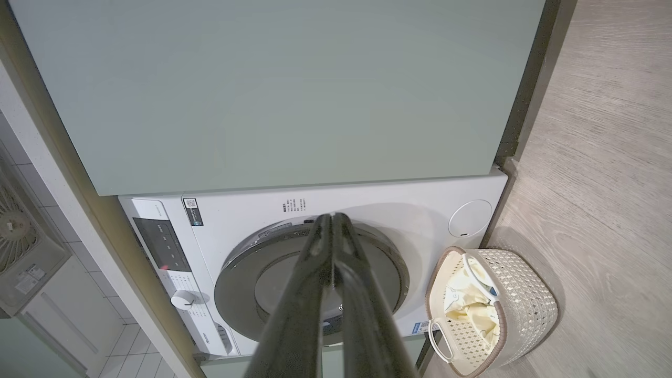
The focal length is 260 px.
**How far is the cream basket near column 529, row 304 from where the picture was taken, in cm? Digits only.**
46

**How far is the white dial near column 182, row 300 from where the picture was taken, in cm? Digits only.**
62

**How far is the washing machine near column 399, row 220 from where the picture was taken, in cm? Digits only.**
58

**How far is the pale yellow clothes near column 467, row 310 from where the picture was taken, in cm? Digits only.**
57

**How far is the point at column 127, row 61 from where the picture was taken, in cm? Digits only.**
36

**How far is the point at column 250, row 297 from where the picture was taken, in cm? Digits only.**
65

